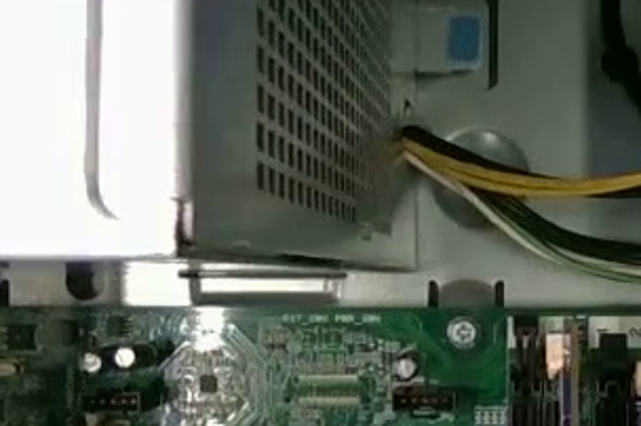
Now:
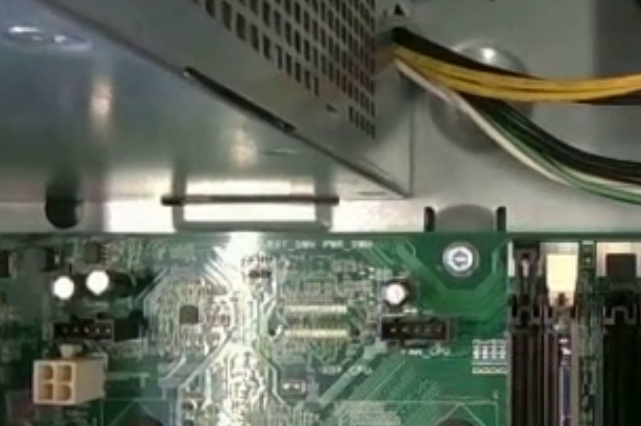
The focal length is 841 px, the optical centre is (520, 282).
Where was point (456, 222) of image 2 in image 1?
[458, 296]
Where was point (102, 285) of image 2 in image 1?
[128, 360]
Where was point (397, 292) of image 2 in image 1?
[407, 366]
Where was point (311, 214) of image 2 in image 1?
[320, 286]
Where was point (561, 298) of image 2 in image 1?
[559, 374]
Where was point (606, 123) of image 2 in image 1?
[597, 205]
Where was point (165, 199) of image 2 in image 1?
[182, 272]
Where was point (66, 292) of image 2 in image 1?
[94, 366]
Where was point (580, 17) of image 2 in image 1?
[572, 106]
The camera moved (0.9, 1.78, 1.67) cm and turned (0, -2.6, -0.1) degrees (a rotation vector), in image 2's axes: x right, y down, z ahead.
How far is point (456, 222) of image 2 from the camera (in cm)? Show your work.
Match in image 1: (458, 296)
Lens distortion: small
Corrected for the turn = (458, 296) rotated by (0, 2.6, 0.1) degrees = (496, 296)
Shift in y = 296 - 222 = 74 px
Pixels from centre = 296 - 282 = 14 px
Depth = (focal length * move down - pixels from centre * move ahead) / shift = (841 * 1.78 - 14 * 1.67) / 74 = (1496.98 - 23.38) / 74 = 1473.6 / 74 = 19.9 cm
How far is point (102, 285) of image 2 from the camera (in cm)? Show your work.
Match in image 1: (128, 360)
Lens distortion: small
Corrected for the turn = (128, 360) rotated by (0, 2.6, 0.1) degrees = (173, 358)
Shift in y = 358 - 285 = 73 px
Pixels from centre = 358 - 282 = 76 px
Depth = (focal length * move down - pixels from centre * move ahead) / shift = (841 * 1.78 - 76 * 1.67) / 73 = (1496.98 - 126.92) / 73 = 1370.06 / 73 = 18.8 cm
